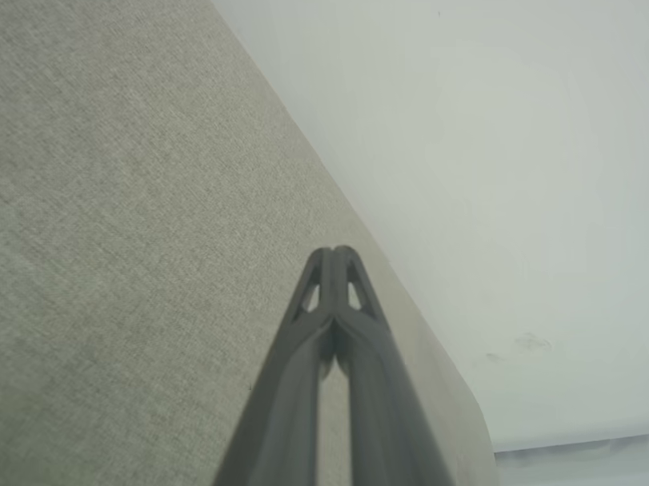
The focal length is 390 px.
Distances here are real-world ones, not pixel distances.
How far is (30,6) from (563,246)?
2.480 feet

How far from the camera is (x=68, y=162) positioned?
0.169m

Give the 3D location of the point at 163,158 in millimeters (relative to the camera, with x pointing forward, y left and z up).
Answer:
(217, 86, 46)

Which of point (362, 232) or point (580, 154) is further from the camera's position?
point (580, 154)

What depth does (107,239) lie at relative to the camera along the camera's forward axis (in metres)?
0.174

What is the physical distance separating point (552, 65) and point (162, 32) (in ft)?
1.573

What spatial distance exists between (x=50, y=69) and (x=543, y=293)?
81.7 centimetres

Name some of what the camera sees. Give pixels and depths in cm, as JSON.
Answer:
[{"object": "white appliance", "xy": [642, 475], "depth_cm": 99.3}]

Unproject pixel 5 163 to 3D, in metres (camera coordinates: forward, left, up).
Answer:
(0.149, 0.118, 0.029)

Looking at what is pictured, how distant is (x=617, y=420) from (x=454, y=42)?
3.634 ft

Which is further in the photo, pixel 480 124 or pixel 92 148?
pixel 480 124

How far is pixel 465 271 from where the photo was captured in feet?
2.415

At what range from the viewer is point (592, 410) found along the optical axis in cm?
99.1

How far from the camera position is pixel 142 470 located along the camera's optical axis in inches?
6.26

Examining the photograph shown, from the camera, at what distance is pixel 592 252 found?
0.670 m

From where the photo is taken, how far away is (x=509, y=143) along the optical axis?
1.856 ft

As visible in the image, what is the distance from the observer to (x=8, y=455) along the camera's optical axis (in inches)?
4.98

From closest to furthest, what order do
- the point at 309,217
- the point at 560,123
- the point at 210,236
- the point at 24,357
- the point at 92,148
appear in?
the point at 24,357 < the point at 92,148 < the point at 210,236 < the point at 309,217 < the point at 560,123
